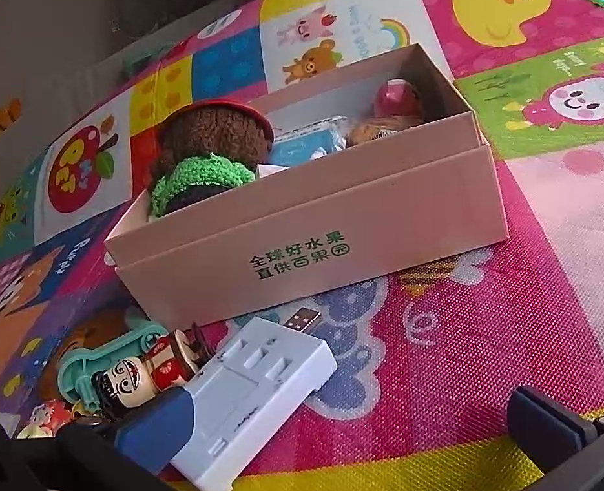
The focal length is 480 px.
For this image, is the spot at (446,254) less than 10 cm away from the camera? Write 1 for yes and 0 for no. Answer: 0
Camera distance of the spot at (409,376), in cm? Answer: Roughly 17.5 cm.
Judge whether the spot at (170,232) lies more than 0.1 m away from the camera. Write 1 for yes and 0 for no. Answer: 1
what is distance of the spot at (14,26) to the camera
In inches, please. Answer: It's roughly 54.3 in from the lens.
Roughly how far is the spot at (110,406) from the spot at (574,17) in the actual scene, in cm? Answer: About 54.4 cm.
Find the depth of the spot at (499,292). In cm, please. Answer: The spot at (499,292) sits about 19.1 cm away.
